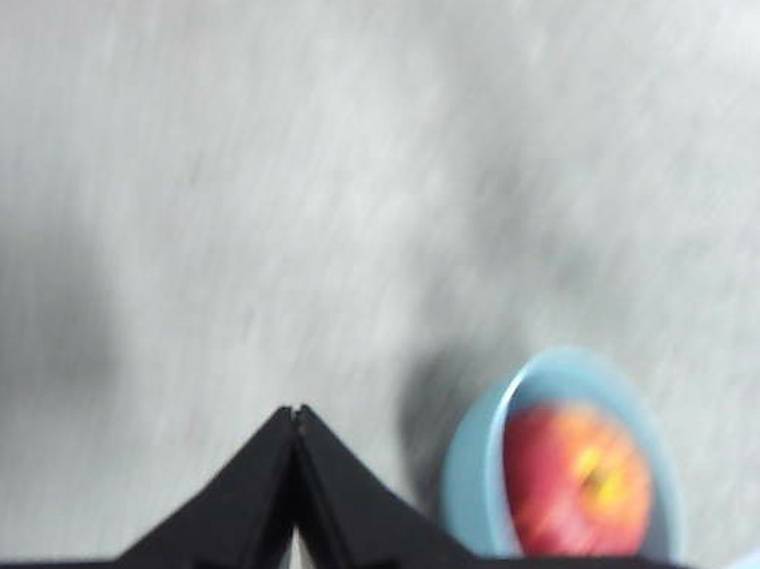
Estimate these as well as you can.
Query: Is the apple on the gripper's right or left side?
Result: right
Query: What's the remaining forward stroke to the bowl at pixel <562, 372>? A rough figure will do. Don't use digits.
Result: eighteen centimetres
Query: How far in the gripper's pointing direction does the apple lie beyond the fingertips? A rough figure will do. Don't use digits.
Result: thirteen centimetres
Query: What's the sideways correction so the jaws line up with the bowl at pixel <562, 372>? A rough figure will do. Don't use digits.
Result: right by thirteen centimetres
Query: wrist camera vertical offset from the gripper axis to the apple
A rough figure will do. Don't use digits.
Result: down by ten centimetres
